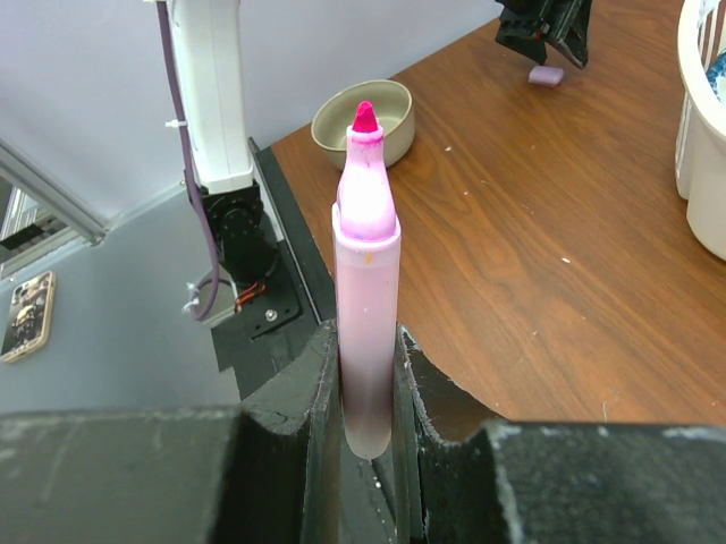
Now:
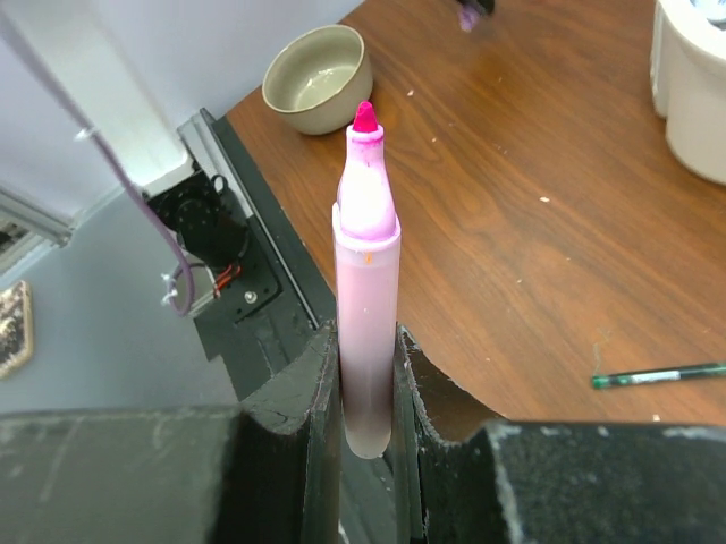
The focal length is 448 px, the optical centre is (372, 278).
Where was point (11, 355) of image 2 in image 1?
[26, 341]
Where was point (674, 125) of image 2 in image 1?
[694, 206]
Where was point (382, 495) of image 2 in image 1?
[376, 527]
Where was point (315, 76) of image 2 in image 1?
hidden
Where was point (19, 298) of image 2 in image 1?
[44, 288]
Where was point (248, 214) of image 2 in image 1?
[279, 238]
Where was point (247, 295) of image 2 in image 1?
[268, 313]
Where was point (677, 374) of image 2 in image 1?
hidden
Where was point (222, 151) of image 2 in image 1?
[262, 178]
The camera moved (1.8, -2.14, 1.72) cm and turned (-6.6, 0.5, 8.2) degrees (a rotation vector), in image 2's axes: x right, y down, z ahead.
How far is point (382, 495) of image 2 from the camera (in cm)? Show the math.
Same point in image 1: (376, 527)
Lens distortion: small
With the camera's turn undone = (376, 527) rotated by (6.6, -0.5, -8.2) degrees = (402, 461)
Disparity in y = 461 - 495 = -34 px
Pixels from centre = 461 - 278 = 183 px
Depth = (focal length × move down - pixels from centre × move ahead) / disparity = (448 × (-2.14) - 183 × 1.72) / (-34) = (-958.72 - 314.76) / (-34) = -1273.48 / (-34) = 37.5 cm
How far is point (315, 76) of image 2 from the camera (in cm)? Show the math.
Same point in image 1: hidden, so can't triangulate
Depth by eye ≈ 61.2 cm
